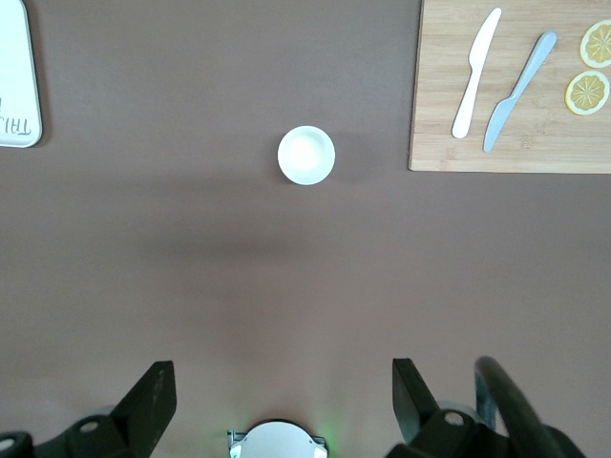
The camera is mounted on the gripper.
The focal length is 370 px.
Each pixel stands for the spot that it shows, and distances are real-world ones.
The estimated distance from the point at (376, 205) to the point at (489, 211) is 0.179 meters.
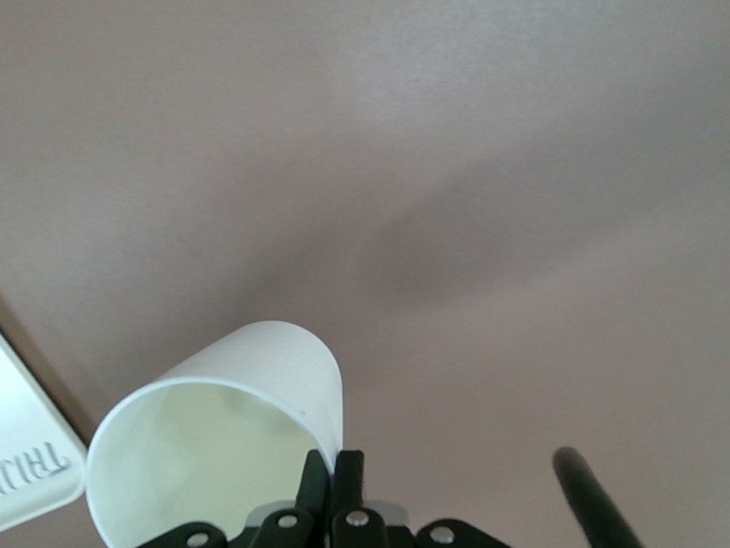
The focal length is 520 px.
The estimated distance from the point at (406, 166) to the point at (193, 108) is 0.122 meters.
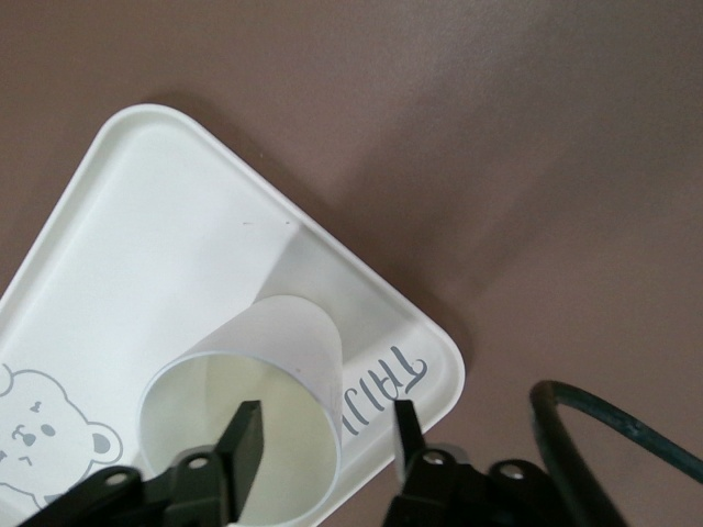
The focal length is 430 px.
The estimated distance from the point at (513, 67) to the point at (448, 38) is 0.031 meters.
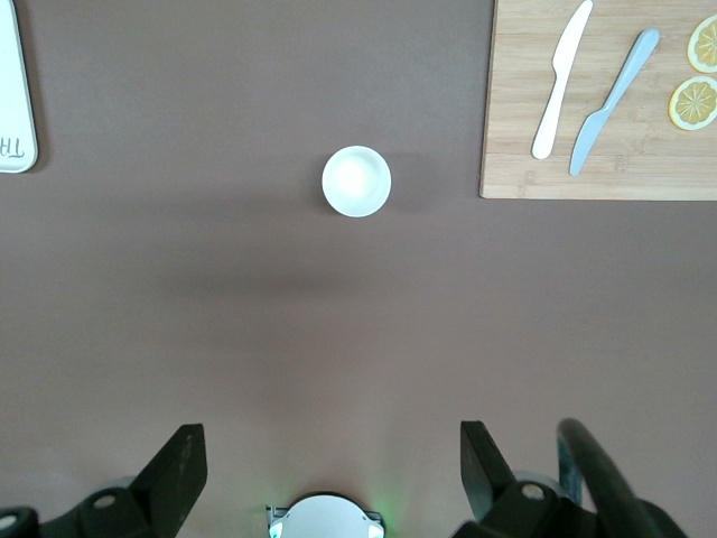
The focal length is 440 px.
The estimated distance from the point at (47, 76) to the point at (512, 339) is 0.690 meters.
